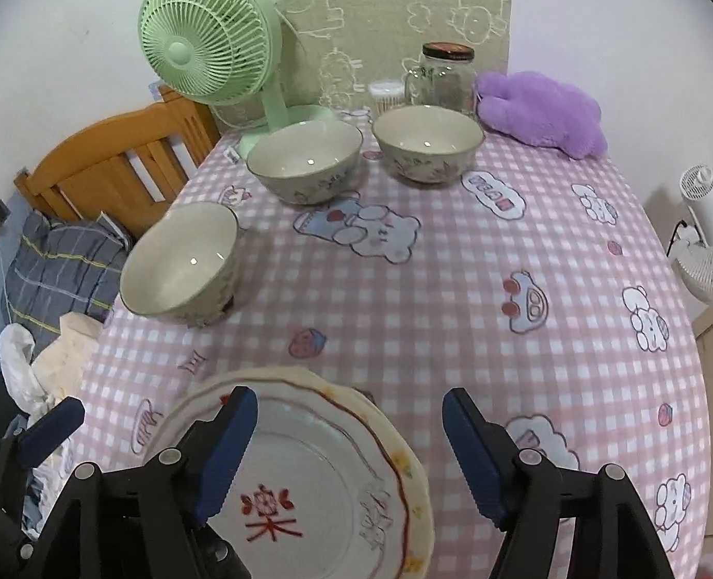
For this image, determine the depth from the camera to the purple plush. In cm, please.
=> 36.3
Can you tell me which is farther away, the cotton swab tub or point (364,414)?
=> cotton swab tub
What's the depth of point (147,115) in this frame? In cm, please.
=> 49.5
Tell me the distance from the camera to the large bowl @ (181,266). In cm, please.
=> 28.8
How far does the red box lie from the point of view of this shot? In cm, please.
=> no red box in this image
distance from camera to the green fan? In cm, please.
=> 25.5
